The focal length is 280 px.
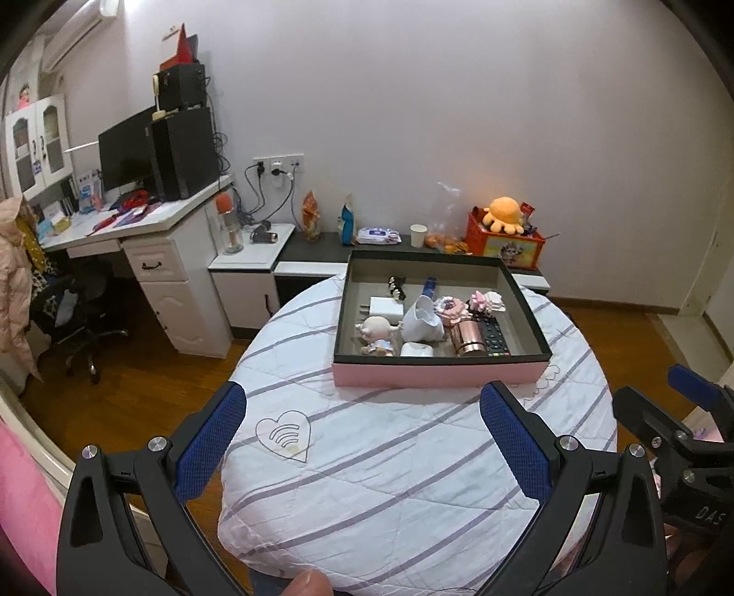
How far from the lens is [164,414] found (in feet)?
3.207

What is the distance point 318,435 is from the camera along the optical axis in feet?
0.942

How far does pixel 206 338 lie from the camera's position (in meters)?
1.147

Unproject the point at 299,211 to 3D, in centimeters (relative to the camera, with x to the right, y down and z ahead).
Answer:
(-29.2, -43.6, 129.3)

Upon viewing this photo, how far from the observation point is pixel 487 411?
3.88 inches

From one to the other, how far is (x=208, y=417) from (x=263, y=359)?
0.994 feet

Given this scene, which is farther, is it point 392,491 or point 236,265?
point 236,265

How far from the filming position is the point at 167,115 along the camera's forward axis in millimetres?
700

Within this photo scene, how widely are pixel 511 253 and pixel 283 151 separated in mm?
1104

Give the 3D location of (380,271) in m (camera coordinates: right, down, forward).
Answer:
(0.037, -0.054, 0.498)

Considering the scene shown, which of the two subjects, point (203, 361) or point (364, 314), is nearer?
point (364, 314)

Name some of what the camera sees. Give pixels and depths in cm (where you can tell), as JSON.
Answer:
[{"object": "white desk", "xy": [151, 220], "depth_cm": 78.5}, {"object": "white holder", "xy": [424, 318], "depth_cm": 38.6}, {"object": "white charger", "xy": [384, 306], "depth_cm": 41.8}, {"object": "office chair", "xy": [78, 317]}, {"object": "white striped quilt", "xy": [390, 481], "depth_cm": 24.6}, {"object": "black remote", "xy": [492, 337], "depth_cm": 37.5}]

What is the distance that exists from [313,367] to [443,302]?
8.56 inches

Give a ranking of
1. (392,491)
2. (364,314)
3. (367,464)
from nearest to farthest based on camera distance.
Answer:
(392,491) → (367,464) → (364,314)

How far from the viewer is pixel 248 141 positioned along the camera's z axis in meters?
1.082

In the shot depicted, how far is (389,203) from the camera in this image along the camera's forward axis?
4.065ft

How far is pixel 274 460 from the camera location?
10.23 inches

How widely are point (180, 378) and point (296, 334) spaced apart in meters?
1.115
